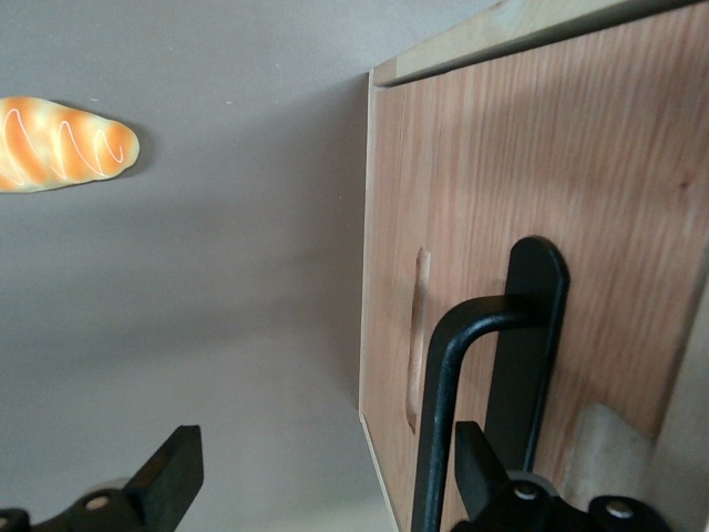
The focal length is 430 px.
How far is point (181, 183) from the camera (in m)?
0.348
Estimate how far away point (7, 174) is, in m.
0.293
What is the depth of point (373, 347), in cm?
38.0
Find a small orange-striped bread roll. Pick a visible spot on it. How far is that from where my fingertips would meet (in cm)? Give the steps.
Where the fingertips would meet: at (325, 410), depth ≈ 16.3 cm
Small orange-striped bread roll: at (61, 144), depth ≈ 29.4 cm
Ahead = object depth − fingertip depth = 29.4 − 16.3 = 13.1 cm
Right of the fingertips ≈ -19.2 cm
Down from the fingertips ≈ -14.0 cm
Straight-line distance = √(ahead² + right² + down²) = √(13.1² + (-19.2)² + (-14.0)²) = 27.1 cm
